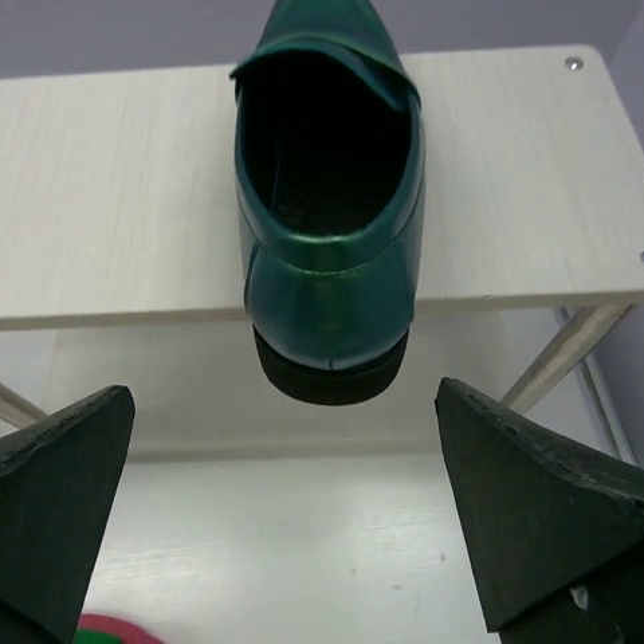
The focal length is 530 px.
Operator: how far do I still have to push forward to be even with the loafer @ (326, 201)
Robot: Approximately 14.2cm
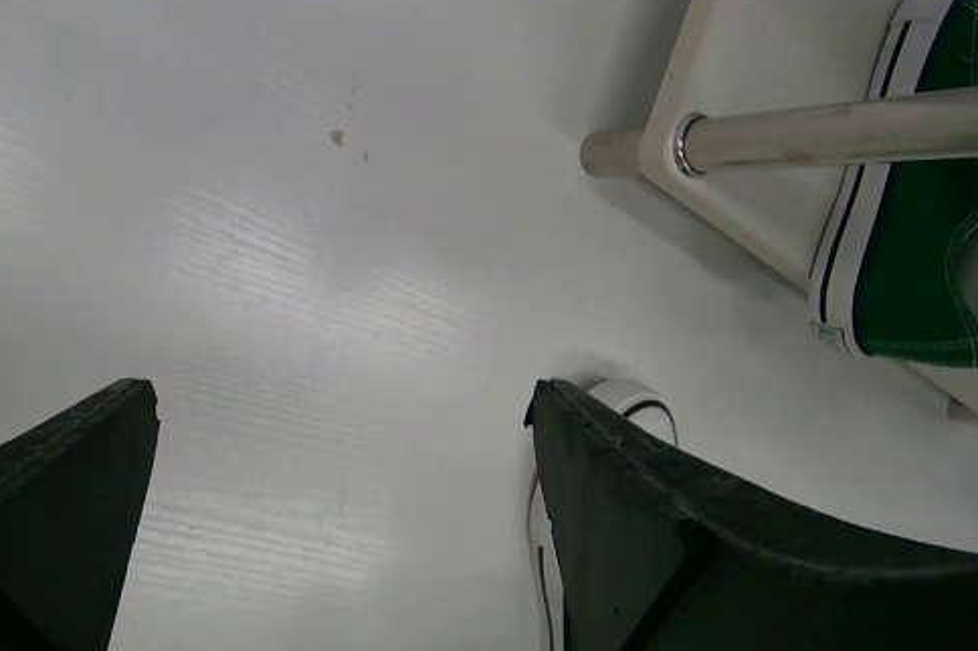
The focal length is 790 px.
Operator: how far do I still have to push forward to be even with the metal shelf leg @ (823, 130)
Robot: Approximately 16.7cm
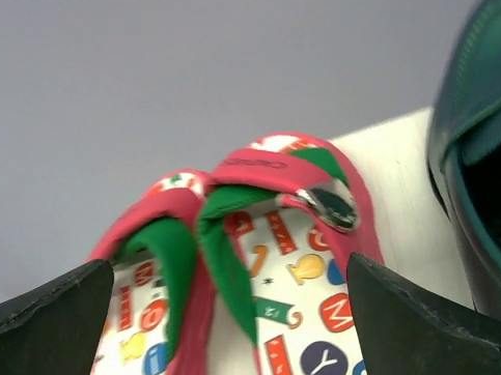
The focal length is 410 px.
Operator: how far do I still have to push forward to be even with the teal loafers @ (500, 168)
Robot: Approximately 8.8cm
